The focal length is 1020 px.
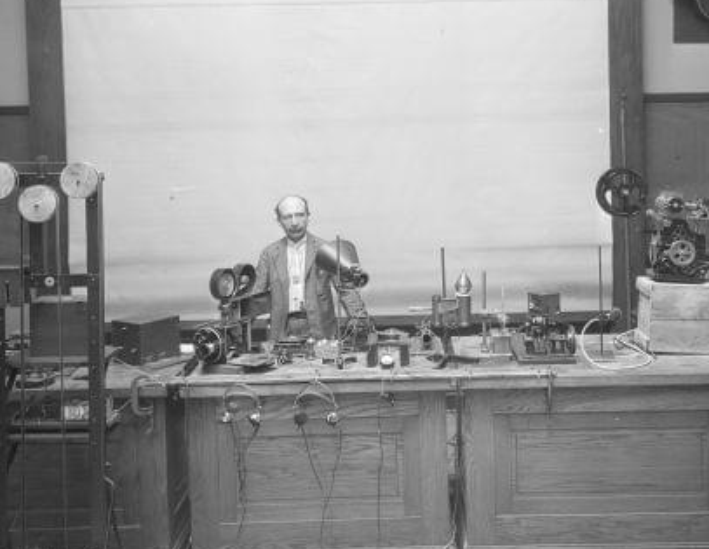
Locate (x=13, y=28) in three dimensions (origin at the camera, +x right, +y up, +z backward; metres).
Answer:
(-2.29, 1.65, -6.91)

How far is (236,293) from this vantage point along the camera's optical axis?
17.1 feet

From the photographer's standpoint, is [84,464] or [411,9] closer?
[84,464]

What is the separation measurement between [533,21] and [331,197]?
1794mm

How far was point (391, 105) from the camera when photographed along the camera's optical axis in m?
6.87

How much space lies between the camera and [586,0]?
6.74 meters

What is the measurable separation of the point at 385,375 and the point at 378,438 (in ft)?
1.02

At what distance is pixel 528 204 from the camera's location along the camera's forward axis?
6.88 meters

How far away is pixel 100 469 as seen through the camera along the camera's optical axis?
422 cm

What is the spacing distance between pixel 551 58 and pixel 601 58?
13.1 inches

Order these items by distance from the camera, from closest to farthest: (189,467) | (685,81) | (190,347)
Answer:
1. (189,467)
2. (190,347)
3. (685,81)

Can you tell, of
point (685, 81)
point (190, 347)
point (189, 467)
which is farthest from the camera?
point (685, 81)

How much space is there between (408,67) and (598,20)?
51.2 inches

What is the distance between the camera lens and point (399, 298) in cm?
702

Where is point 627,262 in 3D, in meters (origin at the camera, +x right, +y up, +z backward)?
(1.85, 0.08, -6.83)

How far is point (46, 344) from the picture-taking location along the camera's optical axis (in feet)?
16.1

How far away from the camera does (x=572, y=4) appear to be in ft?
22.2

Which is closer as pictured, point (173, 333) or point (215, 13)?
point (173, 333)

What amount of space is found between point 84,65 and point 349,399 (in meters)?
3.43

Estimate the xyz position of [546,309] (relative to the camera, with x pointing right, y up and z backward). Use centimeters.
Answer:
(96, -17, -506)

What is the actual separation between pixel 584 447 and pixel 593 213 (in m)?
2.53

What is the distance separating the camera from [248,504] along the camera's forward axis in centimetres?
477

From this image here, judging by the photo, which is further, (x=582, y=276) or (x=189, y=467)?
(x=582, y=276)
